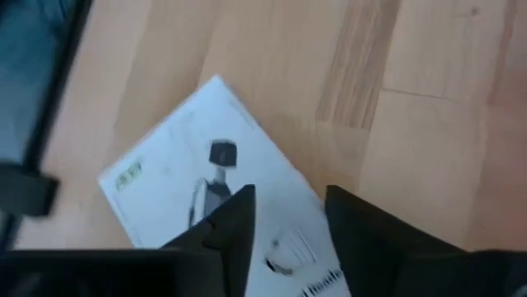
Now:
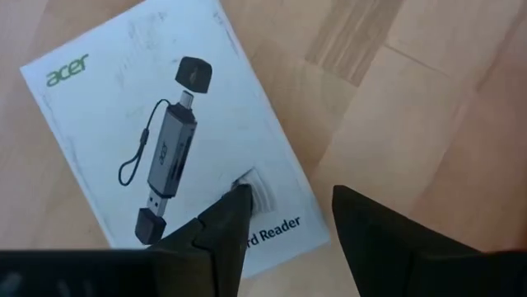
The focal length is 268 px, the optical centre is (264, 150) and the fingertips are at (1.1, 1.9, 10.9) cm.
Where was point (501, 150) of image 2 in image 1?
out of view
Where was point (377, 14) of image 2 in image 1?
[369, 67]
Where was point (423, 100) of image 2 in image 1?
[437, 126]
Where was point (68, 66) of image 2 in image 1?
[129, 171]
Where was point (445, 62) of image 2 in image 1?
[448, 88]
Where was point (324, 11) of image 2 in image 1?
[322, 78]
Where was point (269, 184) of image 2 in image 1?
[306, 237]
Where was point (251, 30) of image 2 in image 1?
[264, 107]
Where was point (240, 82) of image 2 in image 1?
[260, 150]
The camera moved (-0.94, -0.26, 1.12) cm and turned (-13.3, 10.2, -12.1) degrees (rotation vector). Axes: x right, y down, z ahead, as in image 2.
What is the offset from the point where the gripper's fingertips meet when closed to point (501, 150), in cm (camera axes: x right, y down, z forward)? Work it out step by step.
In image 1: out of view, so can't triangulate
Depth ~ 11.2 cm
Right of the camera ~ 10.1 cm
Down from the camera ~ 0.0 cm
From the fingertips = (right, down, depth) - fingertips = (10.1, 0.0, 11.2) - (1.1, 1.9, 10.9) = (9.0, -1.9, 0.3) cm
Between the fingers? no
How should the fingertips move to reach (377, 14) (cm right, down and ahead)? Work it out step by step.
In image 1: (369, 67)
Lens distortion: small
With the camera's turn undone = (369, 67) rotated by (13.3, -10.2, 12.1) degrees = (346, 21)
Disparity in x = 346 - 377 = -31 px
Pixels from centre = 346 - 264 = 82 px
Depth = (focal length * move right - pixels from centre * move ahead) / disparity = (268 * (-0.94) - 82 * 1.12) / (-31) = (-251.92 - 91.84) / (-31) = -343.76 / (-31) = 11.1 cm
Right of the camera = (x - centre x) * depth / focal length = (377 - 264) * 11.1 / 268 = 4.7 cm
Down from the camera = (y - centre y) * depth / focal length = (14 - 150) * 11.1 / 268 = -5.6 cm
From the fingertips = (right, down, depth) - fingertips = (4.7, -5.6, 11.1) - (1.1, 1.9, 10.9) = (3.6, -7.5, 0.2) cm
Between the fingers? no
